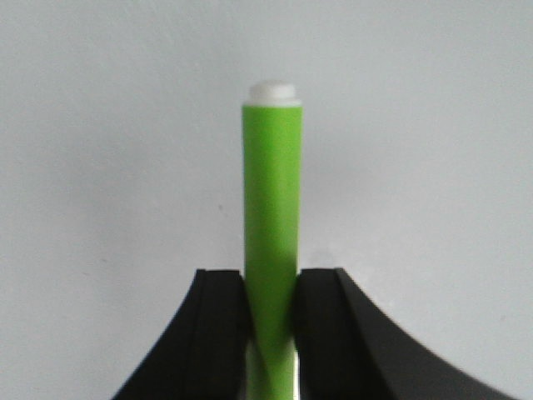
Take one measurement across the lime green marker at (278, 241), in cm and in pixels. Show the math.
Actual size ≈ 1.3 cm
Opposite edges: (244, 241), (298, 241)
Size in pixels = 298 - 244 = 54 px
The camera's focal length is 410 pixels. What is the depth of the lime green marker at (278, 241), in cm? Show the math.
Distance = focal length × actual size / size in pixels = 410 × 1.3 / 54 = 9.9 cm
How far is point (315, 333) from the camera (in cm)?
8.8
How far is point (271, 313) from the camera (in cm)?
10.3
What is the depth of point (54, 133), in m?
0.18
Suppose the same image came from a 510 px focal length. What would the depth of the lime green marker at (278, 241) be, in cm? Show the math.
Distance = focal length × actual size / size in pixels = 510 × 1.3 / 54 = 12.3 cm
